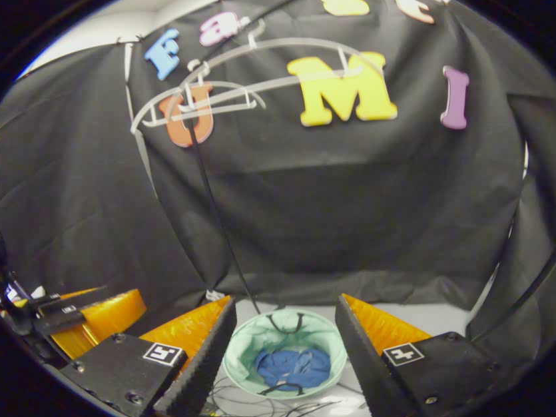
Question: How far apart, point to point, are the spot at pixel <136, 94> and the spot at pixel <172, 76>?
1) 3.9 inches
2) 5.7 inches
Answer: 2

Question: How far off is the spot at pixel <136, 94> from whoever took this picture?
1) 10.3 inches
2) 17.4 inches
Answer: 2

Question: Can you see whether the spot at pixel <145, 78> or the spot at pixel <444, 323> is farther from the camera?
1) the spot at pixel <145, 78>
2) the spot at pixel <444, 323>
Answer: 1

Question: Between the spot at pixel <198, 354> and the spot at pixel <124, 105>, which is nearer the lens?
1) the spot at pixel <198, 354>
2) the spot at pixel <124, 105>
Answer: 1

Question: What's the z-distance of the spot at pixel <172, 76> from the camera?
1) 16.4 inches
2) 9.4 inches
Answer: 1

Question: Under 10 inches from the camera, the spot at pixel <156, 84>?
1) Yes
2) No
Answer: 2

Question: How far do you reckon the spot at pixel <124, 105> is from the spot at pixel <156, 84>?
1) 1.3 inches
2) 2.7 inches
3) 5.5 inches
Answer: 3

